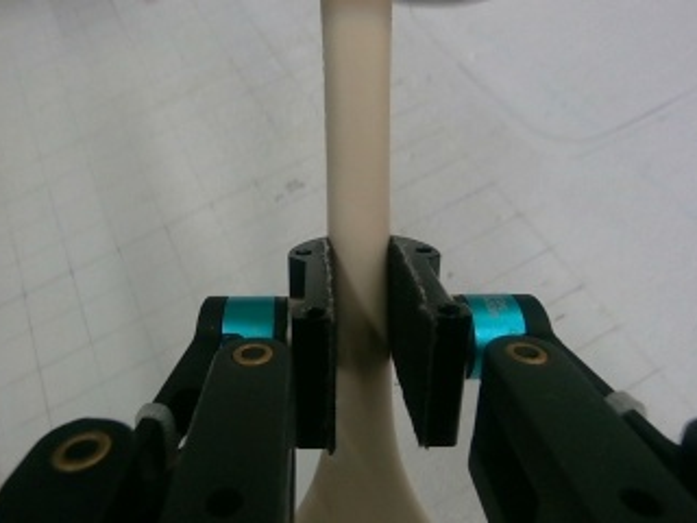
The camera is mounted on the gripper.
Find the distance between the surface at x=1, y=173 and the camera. 24.0 cm
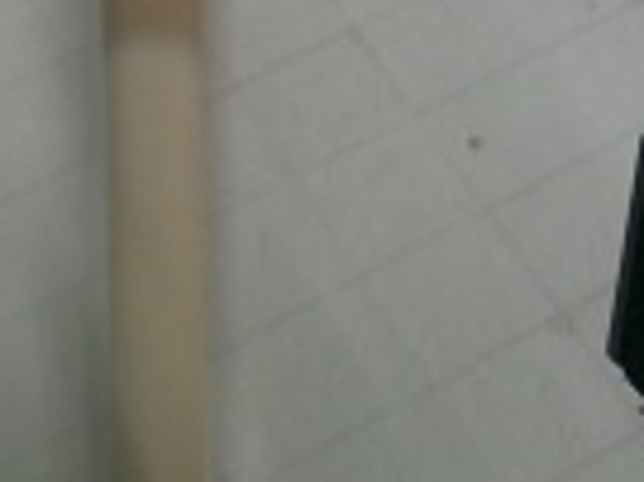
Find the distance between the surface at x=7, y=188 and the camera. 16.7 cm
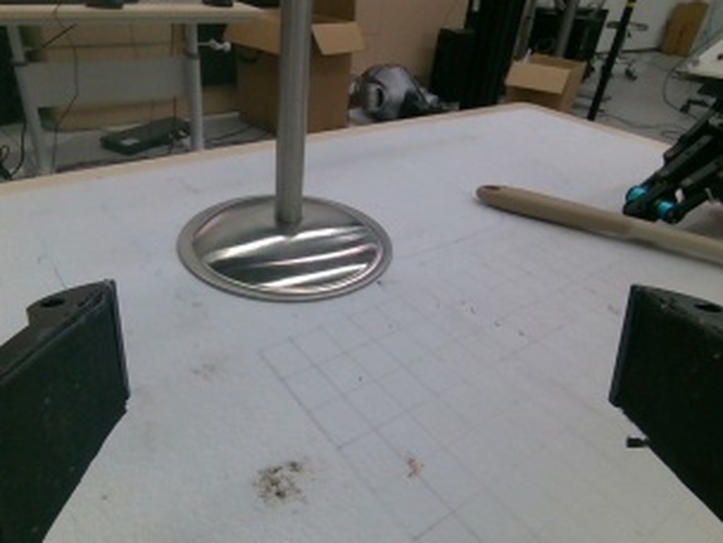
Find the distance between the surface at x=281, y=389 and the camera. 24.9 cm
